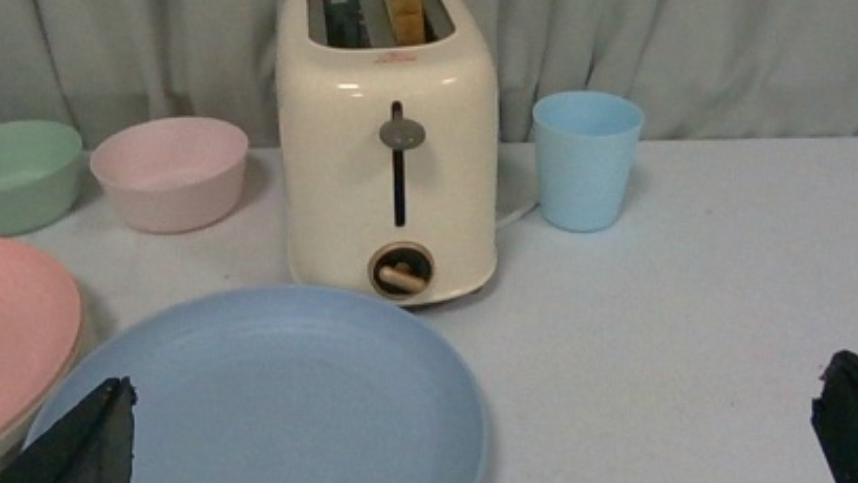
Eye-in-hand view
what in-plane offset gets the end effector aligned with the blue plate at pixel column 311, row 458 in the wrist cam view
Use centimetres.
left by 4.0 centimeters and down by 25.7 centimeters
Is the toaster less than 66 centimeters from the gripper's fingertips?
yes
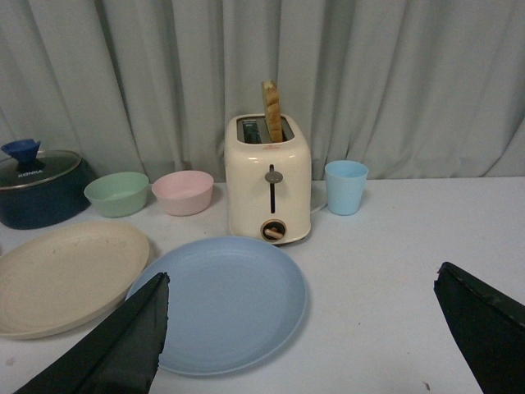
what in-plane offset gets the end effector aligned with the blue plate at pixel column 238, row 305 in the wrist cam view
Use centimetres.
left by 4.0 centimeters and down by 25.8 centimeters
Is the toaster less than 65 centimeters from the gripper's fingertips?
yes
